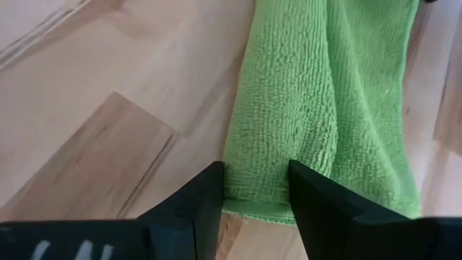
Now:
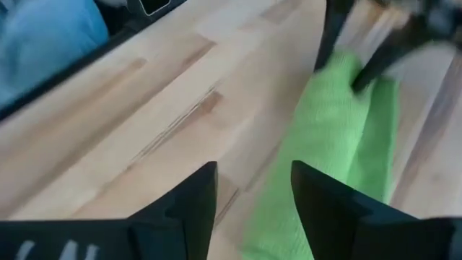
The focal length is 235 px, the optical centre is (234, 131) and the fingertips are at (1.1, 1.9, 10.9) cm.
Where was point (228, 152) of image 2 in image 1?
[151, 74]
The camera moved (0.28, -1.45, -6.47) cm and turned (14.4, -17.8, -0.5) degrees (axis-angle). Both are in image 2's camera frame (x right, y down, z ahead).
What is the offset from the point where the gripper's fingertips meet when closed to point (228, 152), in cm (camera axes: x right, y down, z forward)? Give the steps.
Match in image 1: (151, 74)
Lens distortion: small
With the camera's turn undone = (151, 74) rotated by (-14.4, 17.8, 0.5) degrees = (229, 136)
Parallax in y = 136 - 152 = -16 px
Pixels from centre = 136 - 131 = 5 px
Depth = (focal length × move down - pixels from centre × move ahead) / parallax = (235 × (-1.45) - 5 × (-6.47)) / (-16) = (-340.75 - (-32.35)) / (-16) = -308.4 / (-16) = 19.3 cm
Right of the camera = (x - centre x) × depth / focal length = (228 - 234) × 19.3 / 235 = -0.5 cm
Down from the camera = (y - centre y) × depth / focal length = (152 - 131) × 19.3 / 235 = 1.7 cm
Offset = (right, down, depth) - fingertips = (-0.5, 1.7, 19.3) - (1.1, 1.9, 10.9) = (-1.6, -0.2, 8.4) cm
Between the fingers? no
